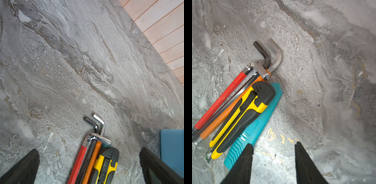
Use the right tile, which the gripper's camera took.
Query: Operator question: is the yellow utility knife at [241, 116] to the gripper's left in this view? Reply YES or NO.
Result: YES
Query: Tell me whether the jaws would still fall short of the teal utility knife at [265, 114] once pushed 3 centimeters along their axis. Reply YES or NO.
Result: YES
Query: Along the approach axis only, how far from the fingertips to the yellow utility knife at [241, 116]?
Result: 5.2 centimeters
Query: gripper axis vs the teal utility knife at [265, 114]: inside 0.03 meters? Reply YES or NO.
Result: YES
